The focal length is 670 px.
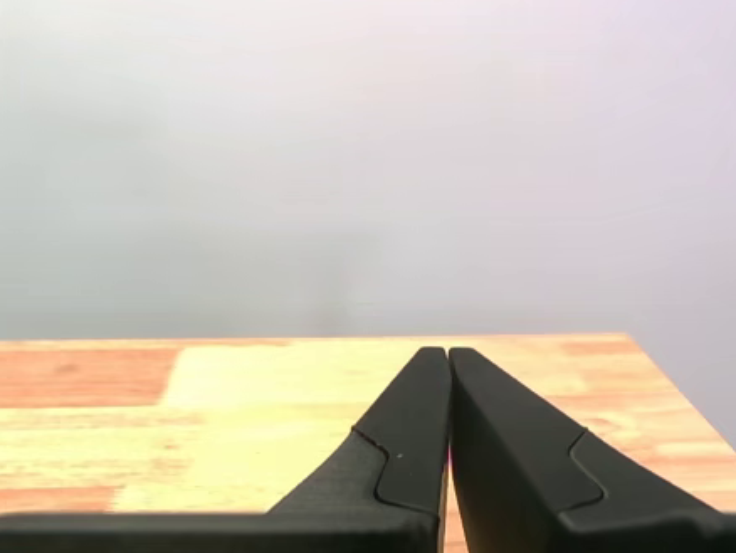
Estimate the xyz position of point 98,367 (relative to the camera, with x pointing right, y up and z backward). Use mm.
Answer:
(-193, -65, -483)

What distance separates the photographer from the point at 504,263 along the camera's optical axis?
1.052m

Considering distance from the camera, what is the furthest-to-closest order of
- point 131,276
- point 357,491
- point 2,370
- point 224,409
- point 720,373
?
1. point 720,373
2. point 131,276
3. point 2,370
4. point 224,409
5. point 357,491

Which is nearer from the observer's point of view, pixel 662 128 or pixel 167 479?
pixel 167 479

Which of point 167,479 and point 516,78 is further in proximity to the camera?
point 516,78

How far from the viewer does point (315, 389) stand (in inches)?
18.20

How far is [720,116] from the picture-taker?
3.192 feet

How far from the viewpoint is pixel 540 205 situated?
1018 mm

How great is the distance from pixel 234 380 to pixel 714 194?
0.869 meters

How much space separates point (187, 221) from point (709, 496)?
0.817 m

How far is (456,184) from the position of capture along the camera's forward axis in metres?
1.000

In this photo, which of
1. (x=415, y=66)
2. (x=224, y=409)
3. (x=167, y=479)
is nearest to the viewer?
(x=167, y=479)

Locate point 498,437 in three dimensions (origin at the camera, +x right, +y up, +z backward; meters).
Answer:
(0.015, -0.018, -0.075)

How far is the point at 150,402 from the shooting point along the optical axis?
0.443 meters

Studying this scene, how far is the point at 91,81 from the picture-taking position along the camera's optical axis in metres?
0.921

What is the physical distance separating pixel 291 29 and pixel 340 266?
35.8cm

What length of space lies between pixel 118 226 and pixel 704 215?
2.990ft

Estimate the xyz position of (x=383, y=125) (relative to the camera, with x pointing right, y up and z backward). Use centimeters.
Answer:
(2.4, 22.1, -96.1)

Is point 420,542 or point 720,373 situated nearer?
point 420,542

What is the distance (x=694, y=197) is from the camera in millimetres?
1020

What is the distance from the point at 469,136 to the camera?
38.29 inches

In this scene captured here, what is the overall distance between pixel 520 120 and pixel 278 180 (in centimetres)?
36.9

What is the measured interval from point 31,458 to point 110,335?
0.710 meters
